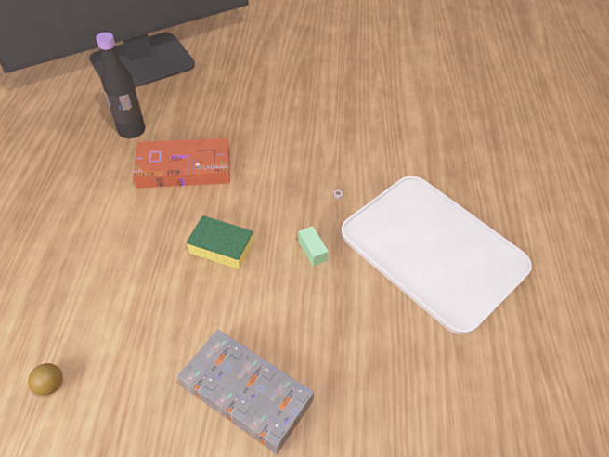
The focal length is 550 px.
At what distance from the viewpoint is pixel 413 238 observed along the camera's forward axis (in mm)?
1055

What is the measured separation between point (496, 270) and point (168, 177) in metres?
0.655

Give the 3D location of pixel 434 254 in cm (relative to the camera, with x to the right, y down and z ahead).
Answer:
(24.4, 5.0, 103.2)

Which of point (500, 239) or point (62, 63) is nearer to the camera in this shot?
point (500, 239)

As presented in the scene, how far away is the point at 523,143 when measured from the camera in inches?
48.38

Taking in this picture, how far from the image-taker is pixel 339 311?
95.8 cm

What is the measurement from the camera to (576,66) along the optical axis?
1.412 metres

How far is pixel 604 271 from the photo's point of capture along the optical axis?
3.355ft

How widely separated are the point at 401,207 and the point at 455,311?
24.4 cm

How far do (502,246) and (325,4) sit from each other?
0.901 metres

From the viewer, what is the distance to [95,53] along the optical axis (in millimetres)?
1366

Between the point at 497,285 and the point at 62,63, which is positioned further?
the point at 62,63

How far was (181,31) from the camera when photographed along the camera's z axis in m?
1.452

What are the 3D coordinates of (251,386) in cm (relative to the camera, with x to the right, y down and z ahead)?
(-7.9, 23.7, 83.4)

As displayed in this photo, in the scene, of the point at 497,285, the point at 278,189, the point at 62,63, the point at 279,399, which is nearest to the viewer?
the point at 279,399

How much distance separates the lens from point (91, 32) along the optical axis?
4.060ft

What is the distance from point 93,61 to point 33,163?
33.5 cm
